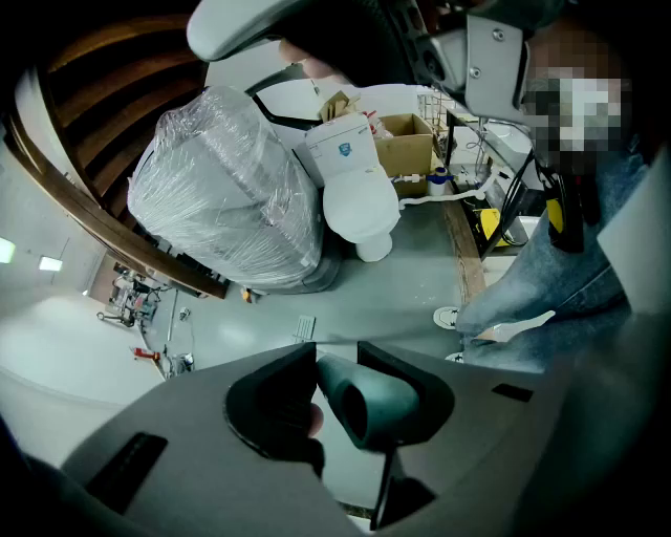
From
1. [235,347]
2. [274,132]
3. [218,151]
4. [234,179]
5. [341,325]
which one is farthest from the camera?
[235,347]

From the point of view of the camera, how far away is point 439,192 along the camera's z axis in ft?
3.77

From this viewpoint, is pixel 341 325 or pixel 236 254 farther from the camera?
pixel 341 325

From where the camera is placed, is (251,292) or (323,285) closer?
(323,285)

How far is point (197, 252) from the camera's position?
71.2 centimetres

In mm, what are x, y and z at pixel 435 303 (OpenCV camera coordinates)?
(625, 225, 882)

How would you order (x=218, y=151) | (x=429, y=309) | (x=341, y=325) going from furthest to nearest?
(x=341, y=325) → (x=429, y=309) → (x=218, y=151)

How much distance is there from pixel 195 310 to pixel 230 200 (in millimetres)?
2044

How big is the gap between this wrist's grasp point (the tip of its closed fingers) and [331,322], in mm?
1002

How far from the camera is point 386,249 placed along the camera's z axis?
3.582 feet

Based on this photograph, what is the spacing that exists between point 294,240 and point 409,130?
1636 millimetres

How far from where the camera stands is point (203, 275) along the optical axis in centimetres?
133.5

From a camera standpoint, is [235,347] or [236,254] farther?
[235,347]

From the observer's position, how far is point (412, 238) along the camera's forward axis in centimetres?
111.9

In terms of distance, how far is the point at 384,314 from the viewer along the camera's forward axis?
967 millimetres

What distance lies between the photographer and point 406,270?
40.85 inches

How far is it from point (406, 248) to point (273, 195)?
3.091 feet

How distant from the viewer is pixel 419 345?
814 millimetres

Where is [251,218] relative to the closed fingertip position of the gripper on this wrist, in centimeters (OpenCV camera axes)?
(-34.6, -25.0, 46.5)

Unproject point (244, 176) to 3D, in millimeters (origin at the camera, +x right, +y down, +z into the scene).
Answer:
(-340, -342, 498)

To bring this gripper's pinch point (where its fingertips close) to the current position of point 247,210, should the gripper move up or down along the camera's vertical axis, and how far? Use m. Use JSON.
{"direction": "up", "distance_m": 0.279}

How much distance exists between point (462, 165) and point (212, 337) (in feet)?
10.44

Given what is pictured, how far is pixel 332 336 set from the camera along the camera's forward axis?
1.02 m

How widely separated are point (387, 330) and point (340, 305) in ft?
1.18

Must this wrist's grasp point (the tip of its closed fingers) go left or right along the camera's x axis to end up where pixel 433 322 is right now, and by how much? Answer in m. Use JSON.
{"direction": "right", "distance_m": 0.583}

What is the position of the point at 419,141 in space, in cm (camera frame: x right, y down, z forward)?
(60.7, -91.6, 88.0)

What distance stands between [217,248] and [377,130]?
4.662 feet
